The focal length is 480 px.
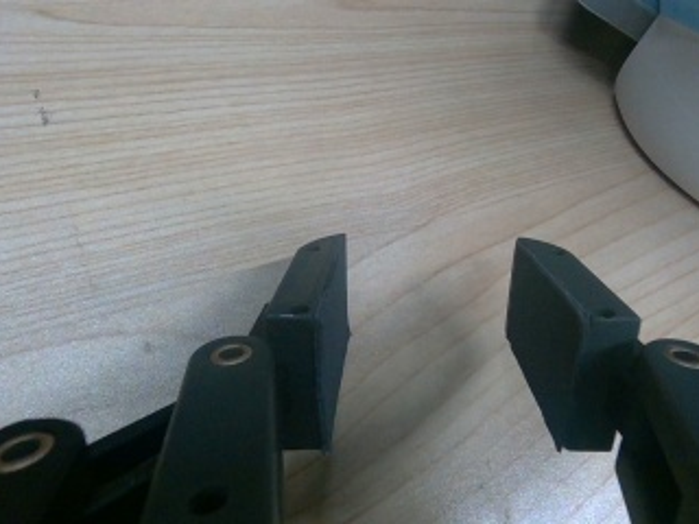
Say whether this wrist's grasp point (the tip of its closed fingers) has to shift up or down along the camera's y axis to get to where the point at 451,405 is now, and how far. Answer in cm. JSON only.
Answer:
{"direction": "down", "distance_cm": 2.6}

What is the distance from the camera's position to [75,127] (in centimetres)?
12.7

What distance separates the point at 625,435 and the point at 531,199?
94 mm

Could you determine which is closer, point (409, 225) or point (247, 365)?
point (247, 365)

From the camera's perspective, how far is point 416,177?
0.143m

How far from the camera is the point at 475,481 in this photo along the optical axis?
0.337ft

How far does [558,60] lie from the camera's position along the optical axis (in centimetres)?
19.0

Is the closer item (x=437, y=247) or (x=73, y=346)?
(x=73, y=346)

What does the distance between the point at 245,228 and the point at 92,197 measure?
36 mm

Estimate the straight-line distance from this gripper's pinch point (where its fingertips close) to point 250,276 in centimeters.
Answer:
4.3

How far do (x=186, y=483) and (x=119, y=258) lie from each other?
0.076 meters

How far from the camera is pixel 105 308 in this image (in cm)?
10.6

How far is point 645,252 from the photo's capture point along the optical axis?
148 millimetres

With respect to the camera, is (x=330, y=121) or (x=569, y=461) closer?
(x=569, y=461)

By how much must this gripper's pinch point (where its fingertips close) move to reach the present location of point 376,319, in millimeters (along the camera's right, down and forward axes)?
(-12, 7, 5)

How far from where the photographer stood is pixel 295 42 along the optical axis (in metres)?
0.161

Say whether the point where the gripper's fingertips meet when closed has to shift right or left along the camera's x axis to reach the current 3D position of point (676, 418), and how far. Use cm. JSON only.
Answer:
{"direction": "right", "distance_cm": 2.1}

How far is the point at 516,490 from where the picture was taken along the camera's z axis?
0.103m

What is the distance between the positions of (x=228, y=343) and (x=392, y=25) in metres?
0.150

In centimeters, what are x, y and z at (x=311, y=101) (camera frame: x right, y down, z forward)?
(-1.2, -5.0, 14.9)

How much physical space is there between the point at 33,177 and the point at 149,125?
30 mm

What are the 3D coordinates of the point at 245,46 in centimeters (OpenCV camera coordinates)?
(-3.3, -6.9, 15.5)

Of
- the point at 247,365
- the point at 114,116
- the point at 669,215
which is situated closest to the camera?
the point at 247,365

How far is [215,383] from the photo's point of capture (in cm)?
6.3

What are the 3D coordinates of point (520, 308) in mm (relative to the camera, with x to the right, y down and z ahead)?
(34, 9, 92)

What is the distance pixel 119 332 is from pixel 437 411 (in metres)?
0.072

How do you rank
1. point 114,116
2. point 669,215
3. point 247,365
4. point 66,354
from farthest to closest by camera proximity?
point 669,215 > point 114,116 > point 66,354 > point 247,365
